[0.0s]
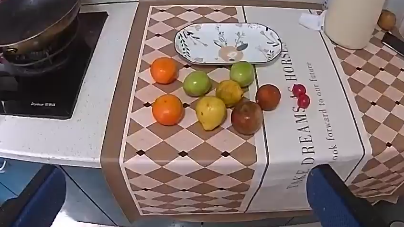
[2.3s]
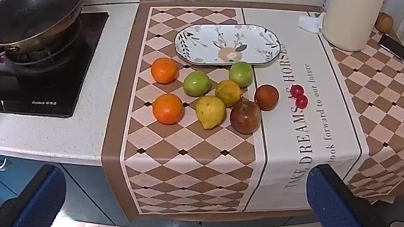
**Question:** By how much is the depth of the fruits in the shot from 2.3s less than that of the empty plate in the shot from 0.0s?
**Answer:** 18.0 cm

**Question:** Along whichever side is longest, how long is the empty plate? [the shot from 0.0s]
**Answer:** 29.1 cm

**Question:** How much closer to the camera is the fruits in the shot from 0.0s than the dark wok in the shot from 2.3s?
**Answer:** 21.5 cm

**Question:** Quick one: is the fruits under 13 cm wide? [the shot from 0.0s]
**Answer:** Yes

